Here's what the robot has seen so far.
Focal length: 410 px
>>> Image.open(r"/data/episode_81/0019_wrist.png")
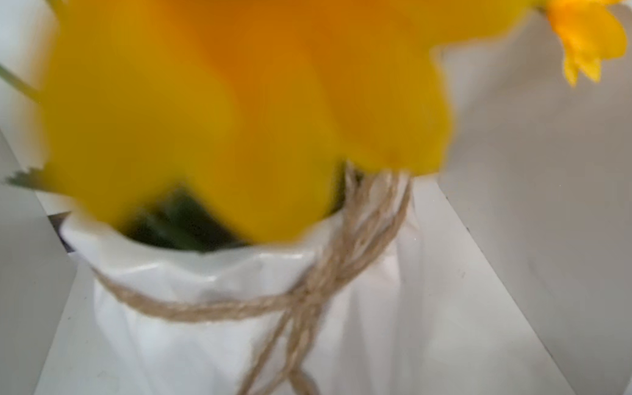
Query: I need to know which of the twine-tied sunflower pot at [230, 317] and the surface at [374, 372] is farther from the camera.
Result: That would be the surface at [374, 372].
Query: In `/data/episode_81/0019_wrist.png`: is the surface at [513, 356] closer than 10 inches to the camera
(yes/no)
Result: yes
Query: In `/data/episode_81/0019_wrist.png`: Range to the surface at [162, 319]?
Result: Somewhere near 4.0 inches.
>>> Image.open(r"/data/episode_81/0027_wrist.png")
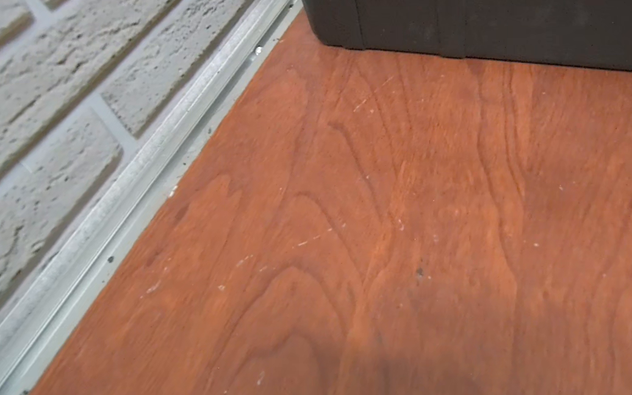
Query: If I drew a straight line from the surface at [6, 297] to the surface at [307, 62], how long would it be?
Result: They're about 8.7 inches apart.
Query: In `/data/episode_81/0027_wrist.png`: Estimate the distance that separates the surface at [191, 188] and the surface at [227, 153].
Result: Around 1.1 inches, point to point.
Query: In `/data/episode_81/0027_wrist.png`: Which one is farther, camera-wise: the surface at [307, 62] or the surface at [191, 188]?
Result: That would be the surface at [307, 62].
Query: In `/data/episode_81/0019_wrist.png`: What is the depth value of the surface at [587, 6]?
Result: I'd say 3.7 inches.
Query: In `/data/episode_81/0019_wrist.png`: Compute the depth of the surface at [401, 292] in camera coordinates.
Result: Estimated at 4.5 inches.
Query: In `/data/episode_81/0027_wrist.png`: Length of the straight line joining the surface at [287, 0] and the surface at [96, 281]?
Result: Looks like 10.6 inches.
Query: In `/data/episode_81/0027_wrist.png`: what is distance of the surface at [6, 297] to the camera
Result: I'd estimate 11.1 inches.
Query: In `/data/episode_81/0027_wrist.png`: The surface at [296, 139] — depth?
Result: Maybe 9.9 inches.
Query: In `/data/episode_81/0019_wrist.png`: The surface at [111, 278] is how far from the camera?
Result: Around 4.0 inches.
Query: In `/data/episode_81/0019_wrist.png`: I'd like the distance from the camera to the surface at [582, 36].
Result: It's 3.8 inches away.
